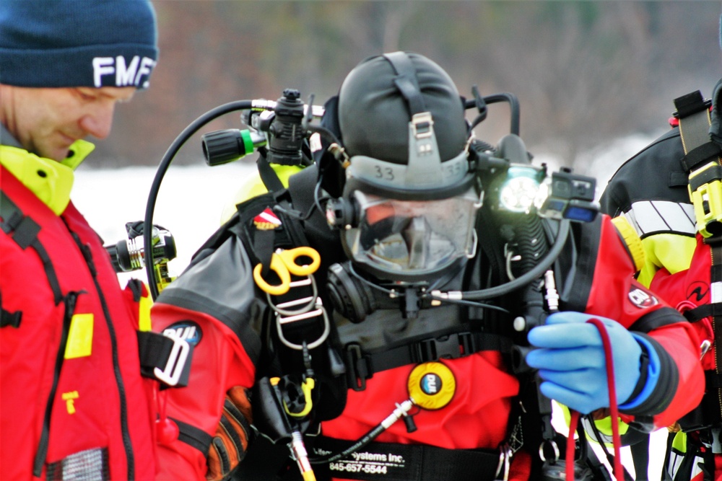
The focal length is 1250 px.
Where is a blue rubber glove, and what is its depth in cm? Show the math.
Location: (583, 360)
Endpoints: (528, 338), (637, 380)
Span in the image = sqrt((637 - 528)^2 + (380 - 338)^2) = 117 px
Real span: about 15.5 cm
Depth = focal length * real span / span in the image = 1250 * 15.5 / 117 = 165.6 cm
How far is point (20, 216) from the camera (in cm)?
131.9
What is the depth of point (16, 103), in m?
1.360
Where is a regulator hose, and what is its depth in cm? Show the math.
Location: (164, 169)
Endpoints: (150, 293), (218, 106)
Span in the image = sqrt((218 - 150)^2 + (293 - 106)^2) = 199 px
Real span: about 29.4 cm
Depth = focal length * real span / span in the image = 1250 * 29.4 / 199 = 184.7 cm
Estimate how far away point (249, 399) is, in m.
1.701
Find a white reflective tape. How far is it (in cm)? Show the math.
Location: (661, 217)
Endpoints: (624, 215), (694, 219)
Span in the image = sqrt((694 - 624)^2 + (219 - 215)^2) = 70 px
Real span: about 11.1 cm
Depth = focal length * real span / span in the image = 1250 * 11.1 / 70 = 198.2 cm
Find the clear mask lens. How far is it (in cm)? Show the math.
Location: (413, 232)
Endpoints: (346, 238), (472, 226)
Span in the image = sqrt((472 - 346)^2 + (238 - 226)^2) = 127 px
Real span: about 16.7 cm
Depth = focal length * real span / span in the image = 1250 * 16.7 / 127 = 164.4 cm
